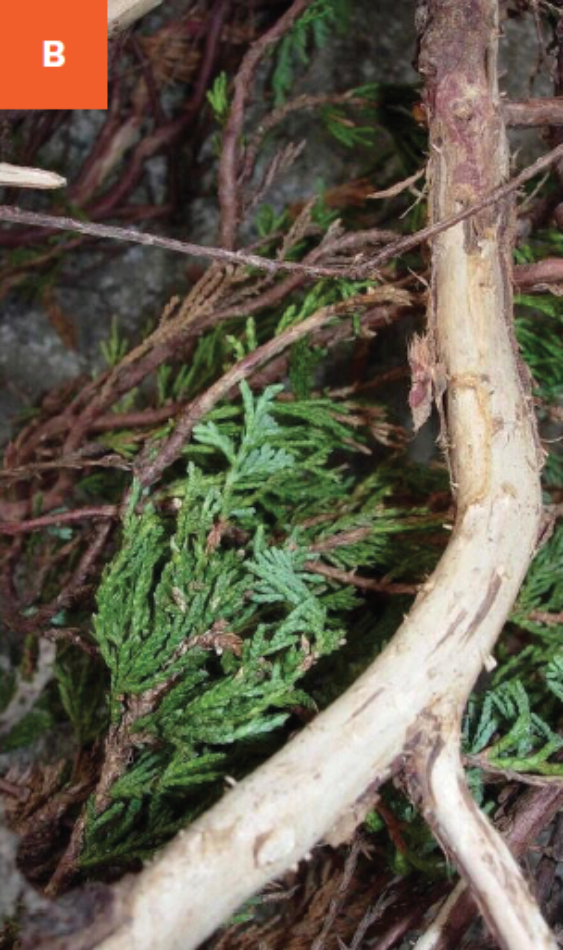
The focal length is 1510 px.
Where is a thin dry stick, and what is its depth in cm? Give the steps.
Location: (232, 380)
Edge pixels: (137, 471), (362, 295)
Size in the image = √((362 − 137)² + (471 − 295)²) = 286 px
Real size ≈ 6.5 cm
Distance from the camera = focal length × real size ÷ size in the image = 1510 × 6.5 ÷ 286 = 34.3 cm
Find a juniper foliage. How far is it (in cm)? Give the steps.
Location: (230, 606)
Edge pixels: (119, 858), (319, 399)
Size in the image = √((319 − 119)² + (858 − 399)²) = 501 px
Real size ≈ 11.0 cm
Distance from the camera = focal length × real size ÷ size in the image = 1510 × 11.0 ÷ 501 = 33.2 cm
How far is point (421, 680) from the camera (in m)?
0.289
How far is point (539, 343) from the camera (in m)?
0.379
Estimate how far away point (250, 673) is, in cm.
31.5
